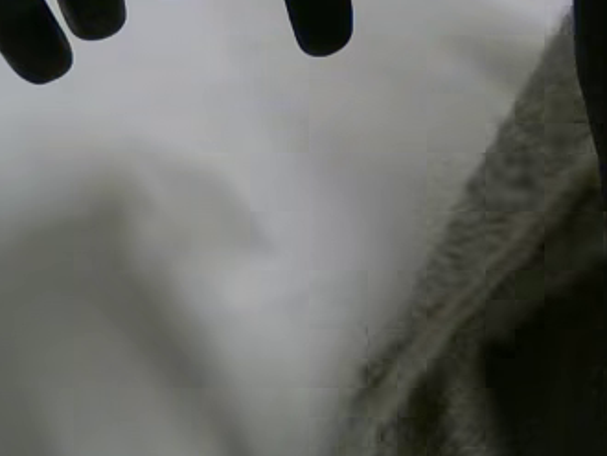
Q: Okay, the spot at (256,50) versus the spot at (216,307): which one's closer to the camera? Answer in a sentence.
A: Of the spot at (256,50) and the spot at (216,307), the lower depth value goes to the spot at (216,307).
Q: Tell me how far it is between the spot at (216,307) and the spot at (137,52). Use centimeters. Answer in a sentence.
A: The distance separating the spot at (216,307) and the spot at (137,52) is roughly 15.9 cm.
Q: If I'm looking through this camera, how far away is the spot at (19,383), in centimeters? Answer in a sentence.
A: The estimated depth of the spot at (19,383) from the camera is 16.6 cm.
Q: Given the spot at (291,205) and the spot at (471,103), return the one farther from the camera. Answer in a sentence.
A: Between the spot at (291,205) and the spot at (471,103), the object deeper in the scene is the spot at (471,103).
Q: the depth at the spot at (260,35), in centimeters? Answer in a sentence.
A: The camera sees the spot at (260,35) at a depth of 34.2 cm.
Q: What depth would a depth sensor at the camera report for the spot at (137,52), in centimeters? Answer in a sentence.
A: From the lens, the spot at (137,52) is about 31.0 cm away.
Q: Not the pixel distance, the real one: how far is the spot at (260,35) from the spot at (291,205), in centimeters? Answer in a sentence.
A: The straight-line distance between the spot at (260,35) and the spot at (291,205) is 13.8 cm.
